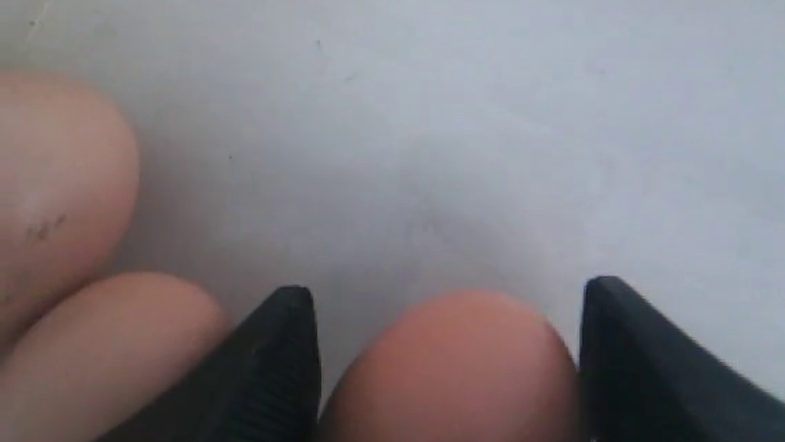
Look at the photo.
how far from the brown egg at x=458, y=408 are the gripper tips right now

About 26 millimeters.

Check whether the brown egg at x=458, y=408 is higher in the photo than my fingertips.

No.

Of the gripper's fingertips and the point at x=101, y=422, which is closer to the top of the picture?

The gripper's fingertips.

